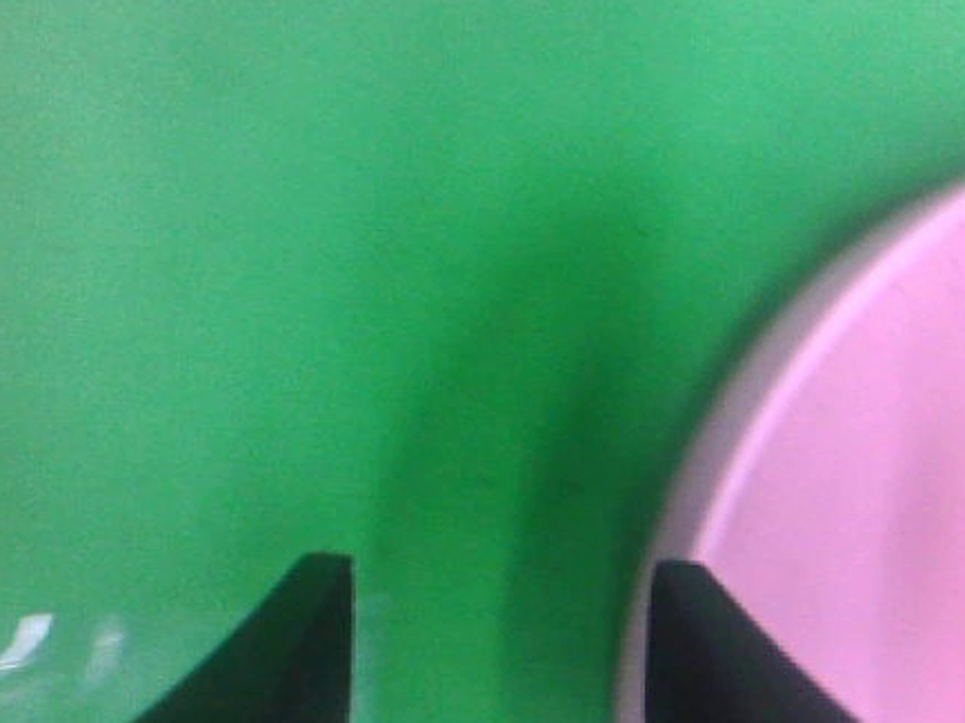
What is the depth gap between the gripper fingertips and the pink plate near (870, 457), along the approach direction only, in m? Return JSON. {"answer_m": 0.077}
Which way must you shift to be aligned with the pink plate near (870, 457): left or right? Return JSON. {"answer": "right"}
